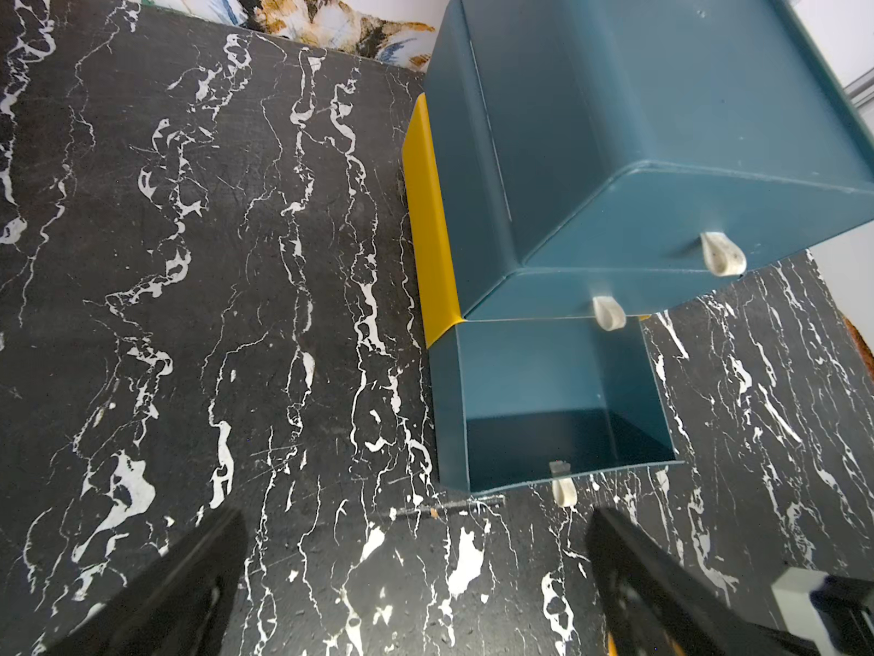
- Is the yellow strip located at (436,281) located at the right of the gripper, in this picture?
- Yes.
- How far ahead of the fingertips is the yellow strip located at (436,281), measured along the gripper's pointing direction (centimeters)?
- Roughly 20.6 centimeters.
